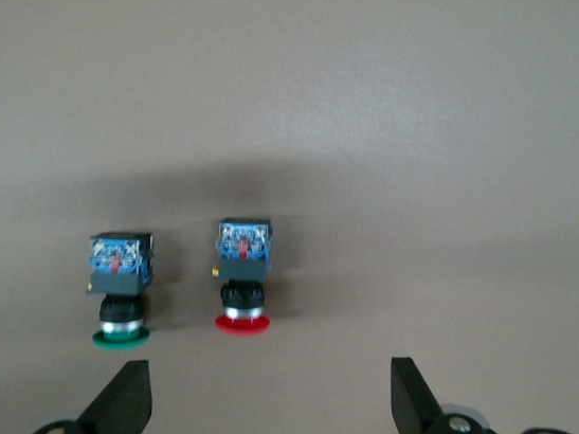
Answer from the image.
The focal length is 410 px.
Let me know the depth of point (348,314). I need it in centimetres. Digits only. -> 31.1
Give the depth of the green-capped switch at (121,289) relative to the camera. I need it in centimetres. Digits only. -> 28.4
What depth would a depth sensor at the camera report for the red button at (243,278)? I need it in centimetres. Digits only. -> 27.6
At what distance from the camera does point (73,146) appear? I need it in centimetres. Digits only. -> 29.3
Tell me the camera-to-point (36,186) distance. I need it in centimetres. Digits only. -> 29.8
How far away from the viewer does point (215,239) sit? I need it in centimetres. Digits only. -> 30.3
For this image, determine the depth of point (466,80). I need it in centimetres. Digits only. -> 28.3
